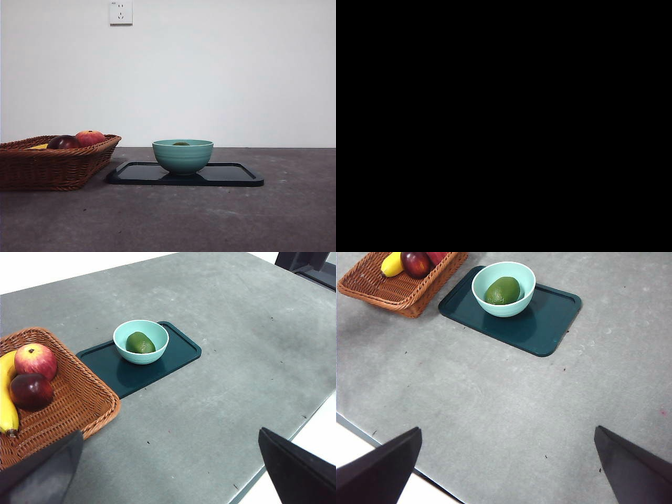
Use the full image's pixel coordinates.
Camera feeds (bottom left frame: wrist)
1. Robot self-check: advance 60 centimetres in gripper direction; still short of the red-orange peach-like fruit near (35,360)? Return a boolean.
False
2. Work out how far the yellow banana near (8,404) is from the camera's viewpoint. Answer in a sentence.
By my estimate, the yellow banana near (8,404) is 39 centimetres from the camera.
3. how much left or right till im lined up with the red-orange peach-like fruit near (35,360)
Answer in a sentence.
To line the gripper up with the red-orange peach-like fruit near (35,360), it needs to move 24 centimetres left.
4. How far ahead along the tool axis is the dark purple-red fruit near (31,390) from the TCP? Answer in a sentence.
Along the tool axis, the dark purple-red fruit near (31,390) sits beyond the tool tip by 26 centimetres.
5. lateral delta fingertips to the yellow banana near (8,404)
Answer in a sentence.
In the left-right direction, the yellow banana near (8,404) is displaced from the claw by 27 centimetres left.
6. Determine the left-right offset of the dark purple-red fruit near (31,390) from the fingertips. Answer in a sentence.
Centering the tool tip on the dark purple-red fruit near (31,390) calls for a sideways translation of 23 centimetres left.
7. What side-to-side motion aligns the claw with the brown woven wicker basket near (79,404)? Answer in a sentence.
Measured left/right from the fingertips, the brown woven wicker basket near (79,404) sits 17 centimetres left.
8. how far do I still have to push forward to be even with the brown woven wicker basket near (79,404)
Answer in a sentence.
The along-axis distance from the fingertips to the brown woven wicker basket near (79,404) works out to 30 centimetres.
